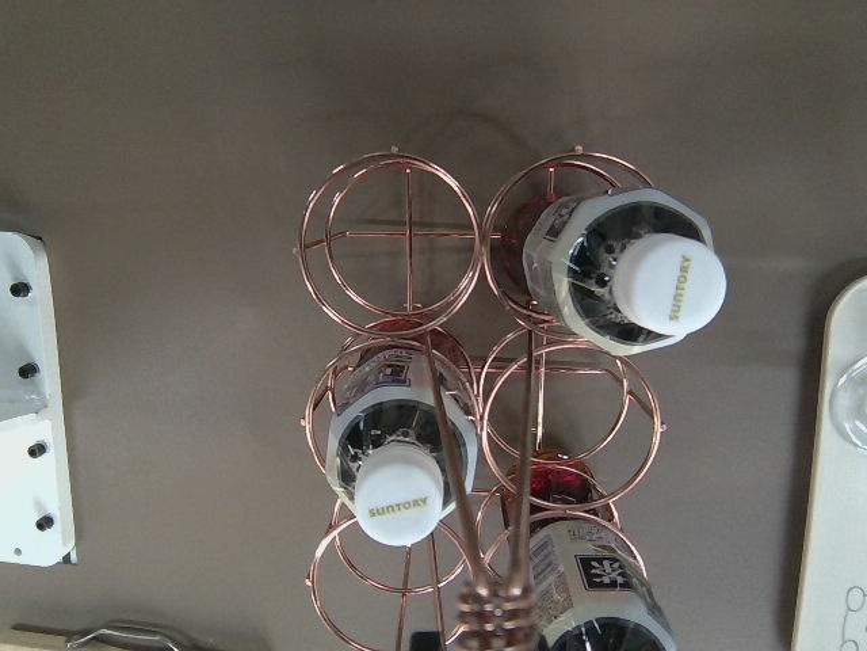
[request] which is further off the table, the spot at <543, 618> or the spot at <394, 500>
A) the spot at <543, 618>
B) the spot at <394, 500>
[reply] B
